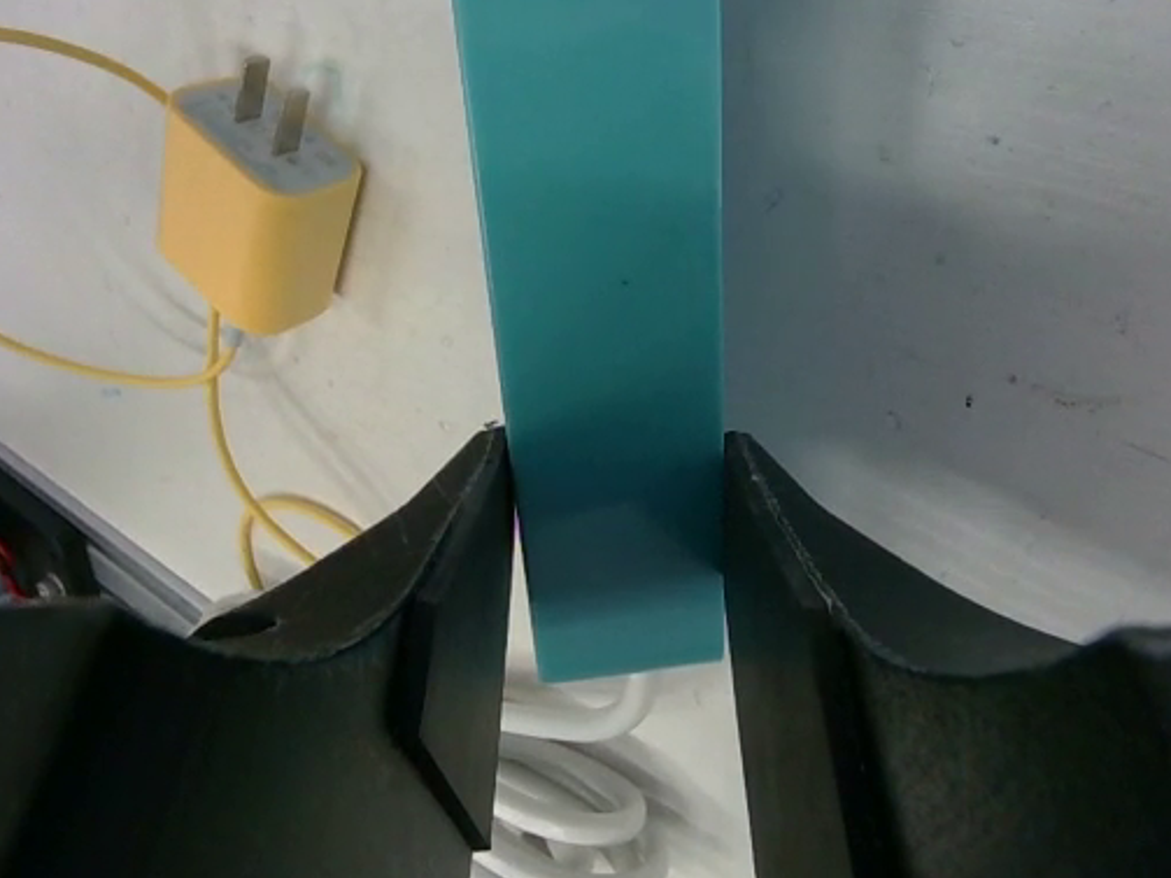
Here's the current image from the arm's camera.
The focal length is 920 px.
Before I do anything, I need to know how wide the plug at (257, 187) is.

about 4.3 centimetres

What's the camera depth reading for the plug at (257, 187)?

about 18.7 centimetres

